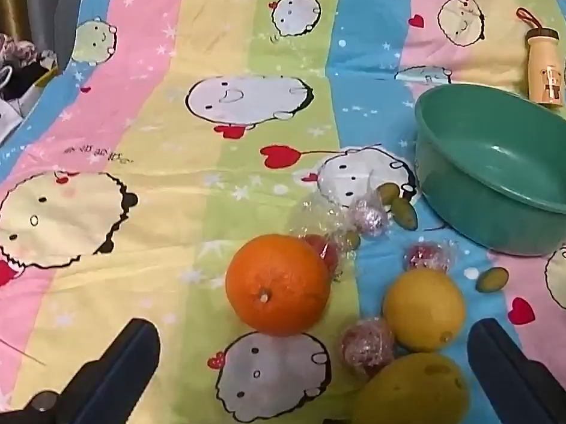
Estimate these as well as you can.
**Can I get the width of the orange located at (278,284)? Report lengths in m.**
0.065 m

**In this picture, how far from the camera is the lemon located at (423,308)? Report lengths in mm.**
206 mm

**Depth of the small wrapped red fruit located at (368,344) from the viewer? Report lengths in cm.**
20.7 cm

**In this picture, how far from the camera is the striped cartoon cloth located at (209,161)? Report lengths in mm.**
355 mm

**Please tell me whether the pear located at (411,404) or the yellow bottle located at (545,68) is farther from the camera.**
the yellow bottle

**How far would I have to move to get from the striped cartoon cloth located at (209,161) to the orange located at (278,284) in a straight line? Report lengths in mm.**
194 mm

